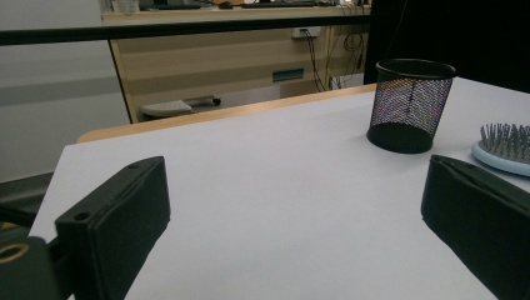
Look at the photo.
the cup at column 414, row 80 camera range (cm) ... 29.3
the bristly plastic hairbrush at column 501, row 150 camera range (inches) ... 12.0
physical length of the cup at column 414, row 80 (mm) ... 124
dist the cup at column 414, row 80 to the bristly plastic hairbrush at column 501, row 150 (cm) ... 13.2
